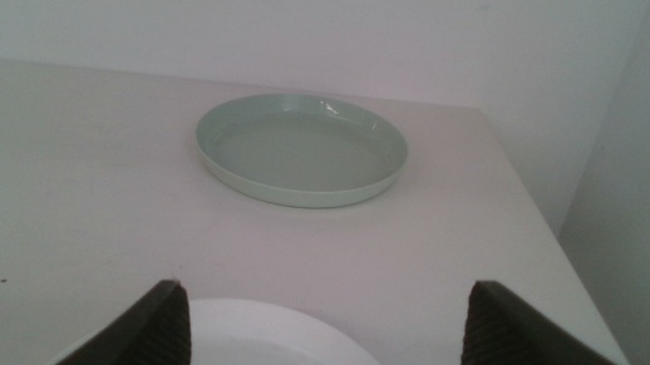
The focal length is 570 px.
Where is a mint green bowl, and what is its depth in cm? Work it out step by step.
Pixel: (305, 152)
Edges: (196, 137), (403, 163)
Span in the image = √((403 - 196)² + (163 - 137)²) = 209 px
Physical span ≈ 18.5 cm
Depth = focal length × physical span / span in the image = 570 × 18.5 / 209 = 50.5 cm
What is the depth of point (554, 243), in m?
0.435
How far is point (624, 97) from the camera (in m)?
0.613
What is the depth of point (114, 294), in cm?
34.2
